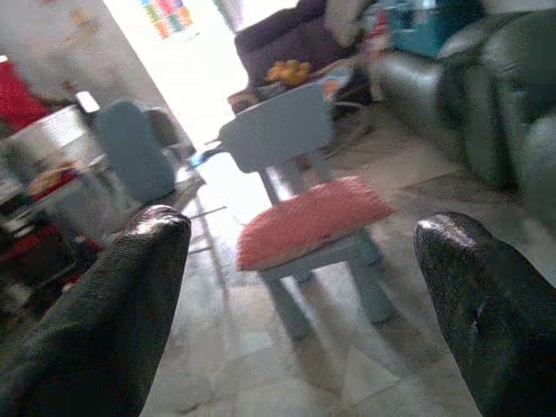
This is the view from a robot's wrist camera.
Operator: Do you think the spot at pixel column 508, row 326 or the spot at pixel column 473, row 69 is closer to the camera?
[a] the spot at pixel column 473, row 69
[b] the spot at pixel column 508, row 326
Robot: [b]
Operator: What distance is the pillow at column 313, row 220 from the camera at?
[a] 140.3 cm
[b] 92.5 cm
[c] 322.8 cm
[d] 212.8 cm
Robot: [b]
Operator: The spot at pixel column 467, row 335 — depth?
[a] 33.0 cm
[b] 20.3 cm
[c] 12.5 cm
[d] 7.7 cm
Robot: [d]
Operator: How much distance separates the camera from the spot at pixel column 370, row 190?
[a] 59.3 cm
[b] 259.6 cm
[c] 158.7 cm
[d] 97.0 cm
Robot: [d]
Operator: For this image, is the camera closer to the spot at pixel column 460, row 337 or not, when compared with the spot at pixel column 512, row 135?
[a] Yes
[b] No
Robot: [a]
